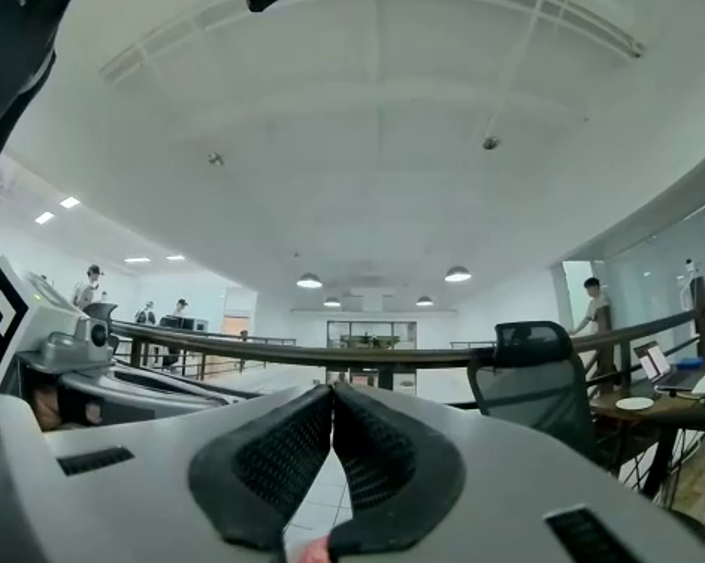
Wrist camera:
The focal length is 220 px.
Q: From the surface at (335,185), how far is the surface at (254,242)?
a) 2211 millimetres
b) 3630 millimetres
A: a
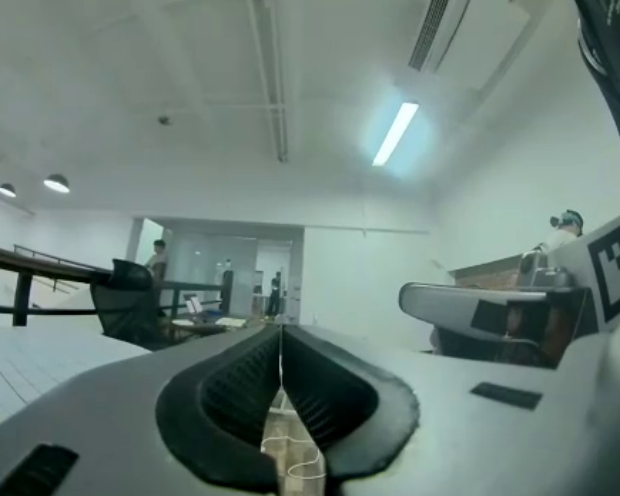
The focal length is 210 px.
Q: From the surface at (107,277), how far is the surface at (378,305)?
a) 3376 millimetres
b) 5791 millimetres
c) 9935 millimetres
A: a
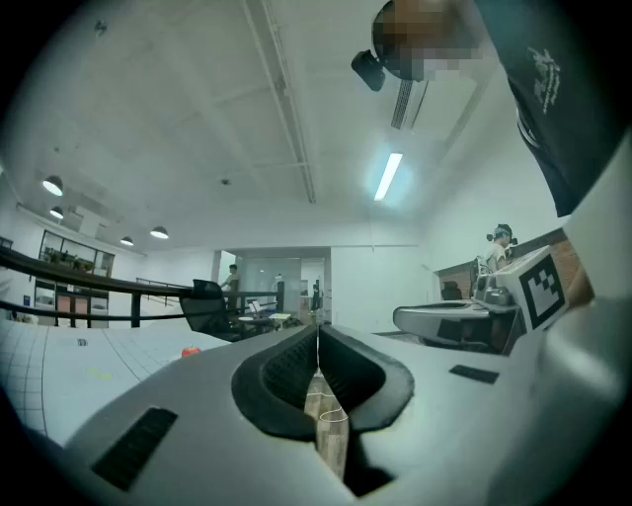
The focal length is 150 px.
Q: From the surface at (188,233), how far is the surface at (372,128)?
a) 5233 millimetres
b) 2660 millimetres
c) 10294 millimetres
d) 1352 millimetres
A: a
